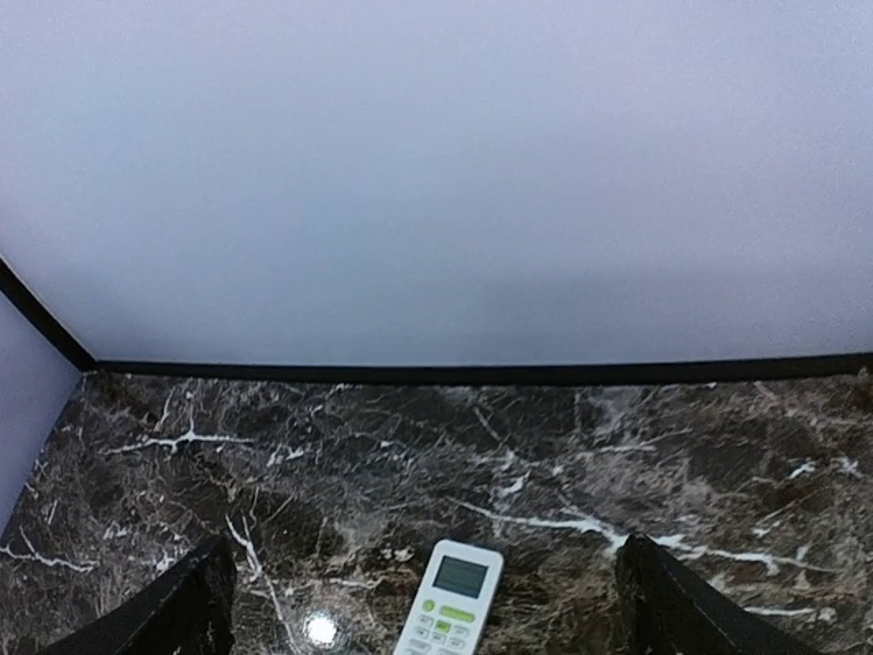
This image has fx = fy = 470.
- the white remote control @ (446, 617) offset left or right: Right 1.6 cm.
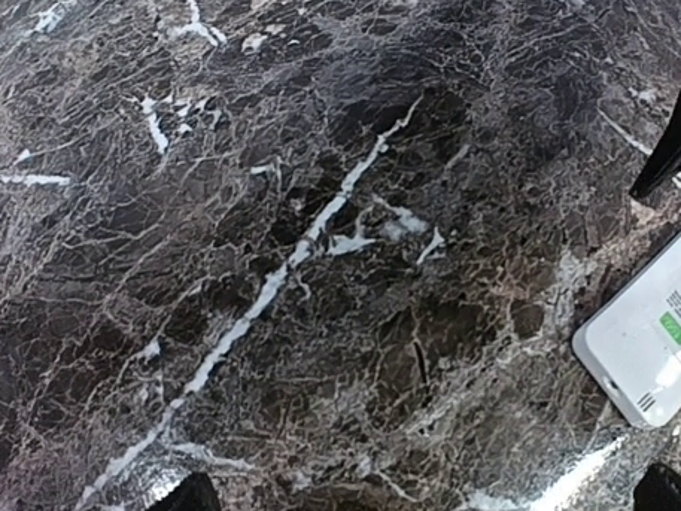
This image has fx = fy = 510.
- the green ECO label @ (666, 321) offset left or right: Right 10.3 cm.
